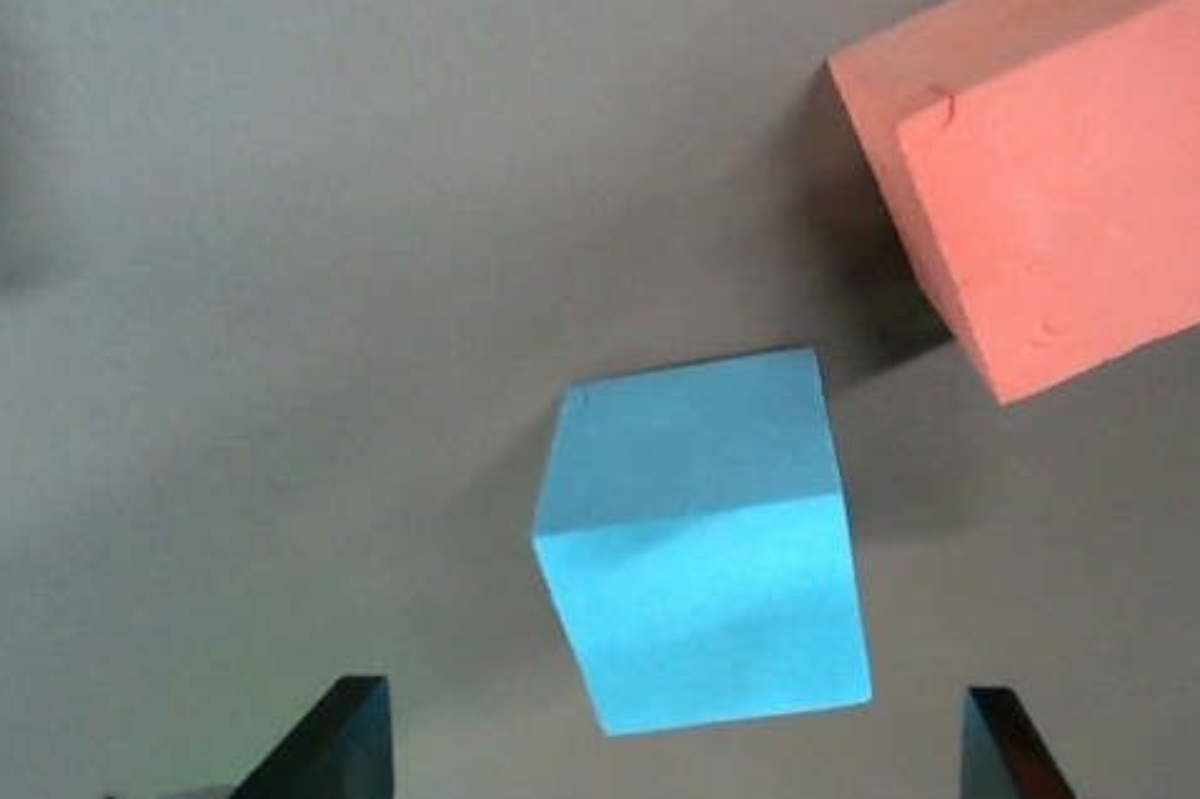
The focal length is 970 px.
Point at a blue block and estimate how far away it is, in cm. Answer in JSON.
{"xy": [690, 542], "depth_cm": 18.8}
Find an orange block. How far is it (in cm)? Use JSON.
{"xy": [1073, 128], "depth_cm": 15.6}
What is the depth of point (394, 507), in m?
0.25
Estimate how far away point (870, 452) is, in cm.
25.4
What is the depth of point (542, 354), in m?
0.23
